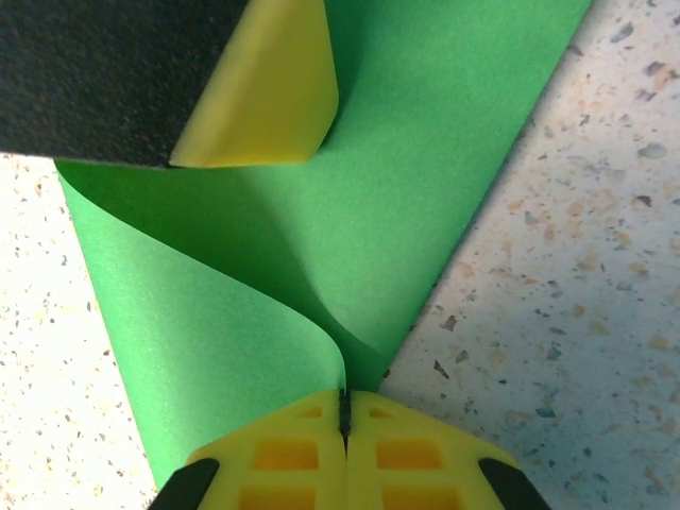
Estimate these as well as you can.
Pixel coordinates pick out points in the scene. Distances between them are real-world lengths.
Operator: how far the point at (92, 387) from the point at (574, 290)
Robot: Approx. 13.7 cm.
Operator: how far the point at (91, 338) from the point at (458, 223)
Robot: Approx. 11.6 cm.
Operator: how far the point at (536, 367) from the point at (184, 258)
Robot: Approx. 8.2 cm.
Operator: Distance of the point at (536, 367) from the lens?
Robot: Approx. 8.0 cm.
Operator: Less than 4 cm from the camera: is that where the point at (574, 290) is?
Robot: No.
